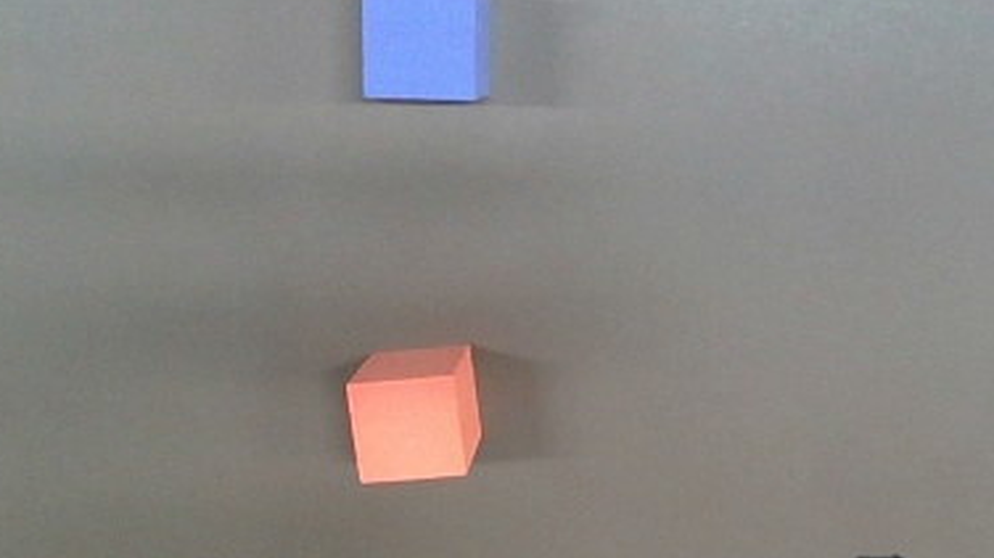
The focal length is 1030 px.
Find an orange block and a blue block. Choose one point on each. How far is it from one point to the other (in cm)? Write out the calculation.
Orange block: pixel (413, 400), depth: about 57.7 cm
Blue block: pixel (424, 30), depth: about 53.9 cm
Difference in the image plane: about 20.3 cm
Depth difference = 57.7 - 53.9 = 3.8 cm
Distance = sqrt(difference in the image plane^2 + depth difference^2) = sqrt(20.3^2 + 3.8^2) = 20.7 cm
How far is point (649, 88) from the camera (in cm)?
60.3
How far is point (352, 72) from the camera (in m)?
0.604
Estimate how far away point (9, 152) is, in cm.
61.4
